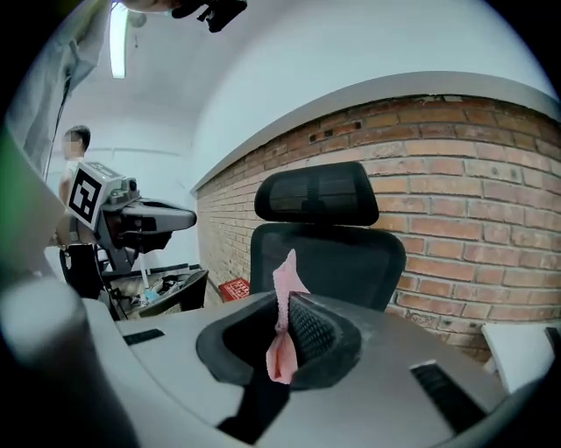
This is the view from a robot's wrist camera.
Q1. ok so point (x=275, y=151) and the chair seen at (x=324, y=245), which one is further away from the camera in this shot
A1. That would be point (x=275, y=151).

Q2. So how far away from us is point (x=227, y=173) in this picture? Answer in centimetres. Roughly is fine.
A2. It's roughly 136 centimetres from the lens.

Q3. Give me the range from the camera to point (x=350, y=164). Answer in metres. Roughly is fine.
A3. Maybe 0.34 metres.

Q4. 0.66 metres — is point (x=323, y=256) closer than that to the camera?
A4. Yes.

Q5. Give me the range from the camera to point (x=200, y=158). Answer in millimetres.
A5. 1648 millimetres, roughly.

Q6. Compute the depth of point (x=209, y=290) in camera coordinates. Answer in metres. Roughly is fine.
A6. 1.73 metres from the camera.

